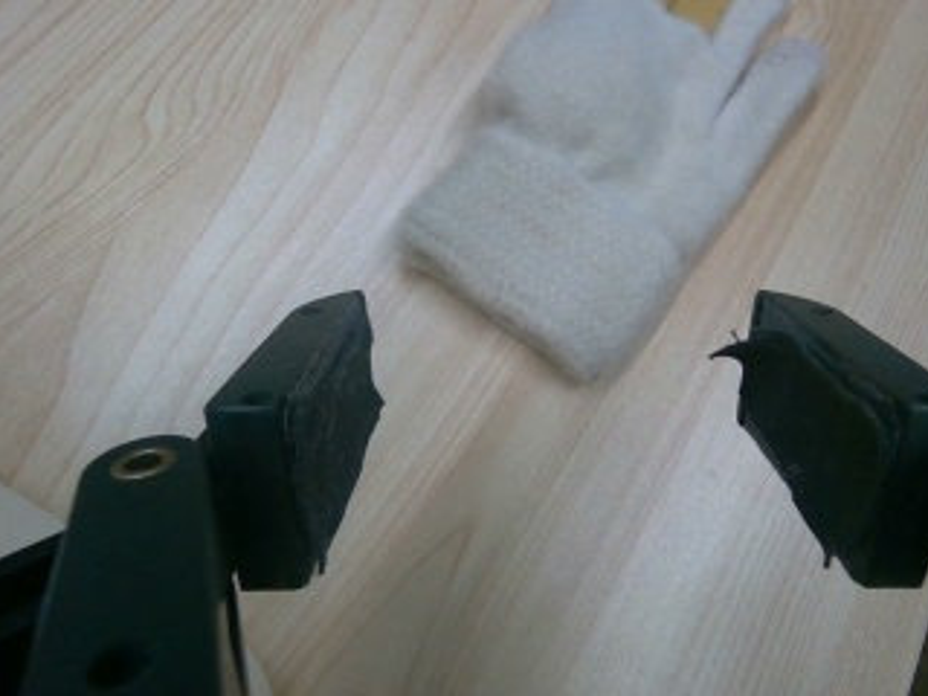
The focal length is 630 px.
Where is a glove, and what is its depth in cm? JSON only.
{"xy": [578, 207], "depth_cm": 18.8}
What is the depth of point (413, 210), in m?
0.183
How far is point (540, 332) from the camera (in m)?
0.179
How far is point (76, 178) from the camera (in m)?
0.192
